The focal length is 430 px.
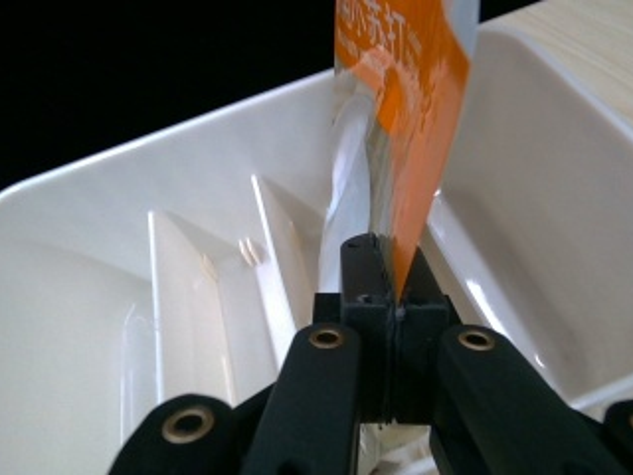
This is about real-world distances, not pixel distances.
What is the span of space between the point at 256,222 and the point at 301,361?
0.545 ft

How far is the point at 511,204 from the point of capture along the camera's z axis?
0.685ft

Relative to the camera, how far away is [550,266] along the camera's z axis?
0.627 feet

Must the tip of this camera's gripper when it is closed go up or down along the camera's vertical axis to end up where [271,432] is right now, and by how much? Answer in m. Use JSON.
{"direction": "down", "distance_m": 0.017}

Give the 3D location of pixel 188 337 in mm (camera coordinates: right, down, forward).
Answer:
(-52, 41, 179)

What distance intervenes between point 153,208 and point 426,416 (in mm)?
164

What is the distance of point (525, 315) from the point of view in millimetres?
195

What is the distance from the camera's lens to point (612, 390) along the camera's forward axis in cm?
12.3

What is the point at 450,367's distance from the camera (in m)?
0.065

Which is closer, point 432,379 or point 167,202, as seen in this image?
point 432,379

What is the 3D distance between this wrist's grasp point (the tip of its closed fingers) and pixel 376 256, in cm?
1.4

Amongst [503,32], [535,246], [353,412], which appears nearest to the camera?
[353,412]

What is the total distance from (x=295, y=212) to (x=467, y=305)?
0.320 feet

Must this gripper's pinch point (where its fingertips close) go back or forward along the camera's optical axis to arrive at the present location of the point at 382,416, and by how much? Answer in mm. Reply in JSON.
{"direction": "back", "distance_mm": 32}

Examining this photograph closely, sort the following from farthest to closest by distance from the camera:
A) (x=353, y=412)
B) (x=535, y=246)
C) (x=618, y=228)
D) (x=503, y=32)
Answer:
(x=535, y=246) > (x=503, y=32) > (x=618, y=228) > (x=353, y=412)

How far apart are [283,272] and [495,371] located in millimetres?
120

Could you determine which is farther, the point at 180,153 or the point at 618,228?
the point at 180,153

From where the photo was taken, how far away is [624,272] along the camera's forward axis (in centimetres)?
14.5

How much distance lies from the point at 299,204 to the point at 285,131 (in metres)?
0.044

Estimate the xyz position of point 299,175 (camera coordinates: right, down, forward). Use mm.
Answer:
(-8, -30, 211)

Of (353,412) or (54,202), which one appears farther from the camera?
(54,202)

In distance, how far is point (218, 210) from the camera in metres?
0.214

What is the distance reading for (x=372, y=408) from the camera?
3.12 inches

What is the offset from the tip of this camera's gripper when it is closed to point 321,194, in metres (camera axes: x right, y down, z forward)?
(-0.011, -0.029, 0.113)

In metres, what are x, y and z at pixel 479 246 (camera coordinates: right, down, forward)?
(0.085, 0.005, 0.220)

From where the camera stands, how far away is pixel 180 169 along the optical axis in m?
0.191
